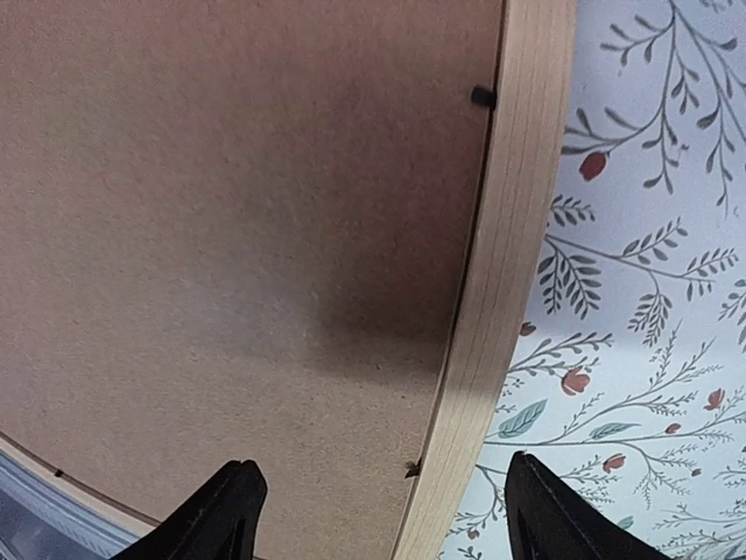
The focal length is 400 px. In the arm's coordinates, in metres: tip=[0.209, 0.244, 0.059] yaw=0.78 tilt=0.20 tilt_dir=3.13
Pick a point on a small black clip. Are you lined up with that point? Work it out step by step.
Small black clip: pixel (483, 96)
Where the gripper would land: (393, 408)
Offset right in the picture ≈ 0.024 m
Offset up in the picture ≈ 0.094 m
Picture right, in the arm's axes = (cos(yaw), sin(yaw)) = (cos(0.78), sin(0.78)) = (0.711, 0.703)
Picture up, in the arm's axes = (-sin(yaw), cos(yaw)) = (-0.703, 0.711)
Move = offset right × picture right + offset up × picture up = 0.024 × (0.711, 0.703) + 0.094 × (-0.703, 0.711) = (-0.049, 0.084) m
Goal = tip + move = (0.209, 0.244) + (-0.049, 0.084) = (0.160, 0.328) m
Distance to move = √((-0.049)² + 0.084²) = 0.097 m
Lined up (within 0.02 m)? 0.097 ≥ 0.02, so no
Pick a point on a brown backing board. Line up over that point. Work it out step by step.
Brown backing board: pixel (239, 180)
Where the gripper would land: (393, 408)
Offset right in the picture ≈ -0.044 m
Offset up in the picture ≈ 0.073 m
Picture right, in the arm's axes = (cos(yaw), sin(yaw)) = (cos(0.78), sin(0.78)) = (0.711, 0.703)
Picture up, in the arm's axes = (-sin(yaw), cos(yaw)) = (-0.703, 0.711)
Move = offset right × picture right + offset up × picture up = -0.044 × (0.711, 0.703) + 0.073 × (-0.703, 0.711) = (-0.083, 0.021) m
Goal = tip + move = (0.209, 0.244) + (-0.083, 0.021) = (0.126, 0.265) m
Distance to move = √((-0.083)² + 0.021²) = 0.086 m
Lined up before moving (within 0.02 m)? 0.086 ≥ 0.02, so no
